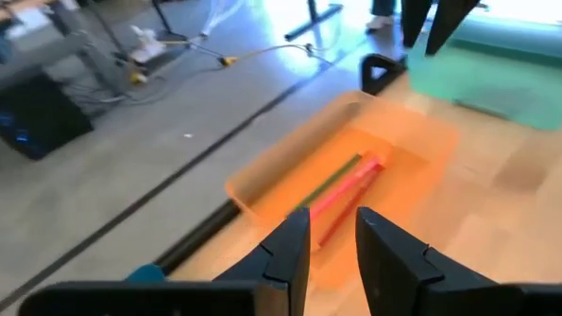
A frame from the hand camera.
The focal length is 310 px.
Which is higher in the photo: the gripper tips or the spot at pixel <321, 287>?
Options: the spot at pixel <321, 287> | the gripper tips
the gripper tips

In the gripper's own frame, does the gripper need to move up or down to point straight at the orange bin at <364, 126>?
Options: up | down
down

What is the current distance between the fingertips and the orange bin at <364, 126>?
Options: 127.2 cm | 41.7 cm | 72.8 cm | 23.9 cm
41.7 cm

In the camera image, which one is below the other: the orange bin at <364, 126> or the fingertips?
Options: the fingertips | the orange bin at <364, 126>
the fingertips

